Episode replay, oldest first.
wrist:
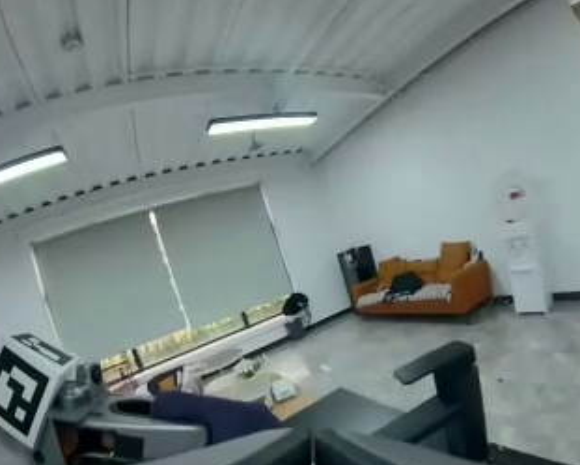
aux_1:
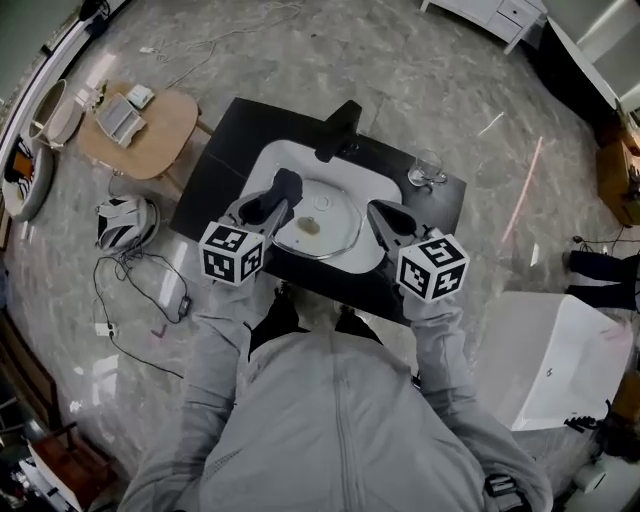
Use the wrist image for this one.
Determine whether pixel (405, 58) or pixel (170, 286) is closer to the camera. pixel (405, 58)
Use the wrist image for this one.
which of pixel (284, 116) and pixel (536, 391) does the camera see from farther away pixel (284, 116)
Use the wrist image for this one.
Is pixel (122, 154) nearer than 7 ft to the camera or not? no
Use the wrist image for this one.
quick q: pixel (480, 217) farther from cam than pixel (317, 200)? no
